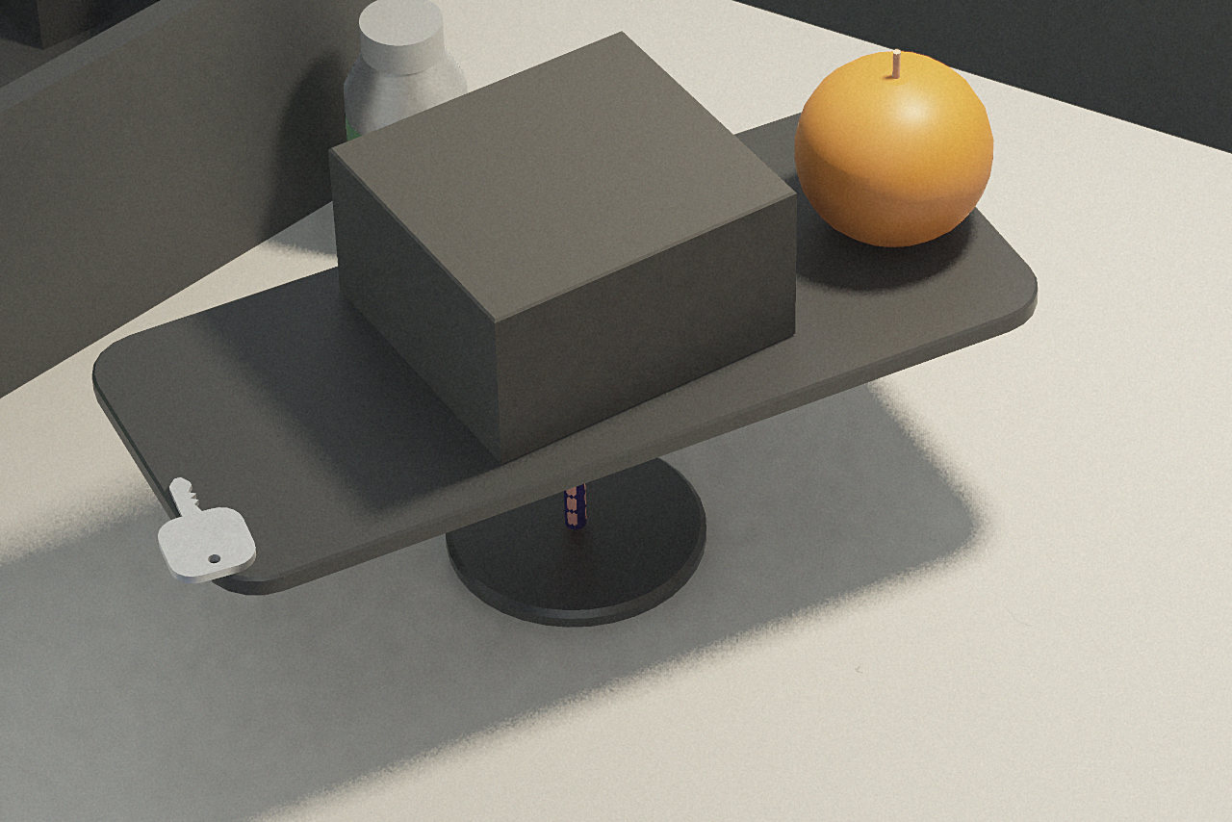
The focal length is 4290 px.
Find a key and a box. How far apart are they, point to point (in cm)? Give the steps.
Key: pixel (204, 539), depth ≈ 133.1 cm
Box: pixel (564, 244), depth ≈ 134.3 cm
Difference across the image ≈ 14.5 cm
Depth difference = 134.3 - 133.1 = 1.2 cm
Distance = √(difference across the image² + depth difference²) = √(14.5² + 1.2²) = 14.5 cm
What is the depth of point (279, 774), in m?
1.394
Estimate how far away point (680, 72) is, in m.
1.665
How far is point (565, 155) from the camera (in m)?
1.376
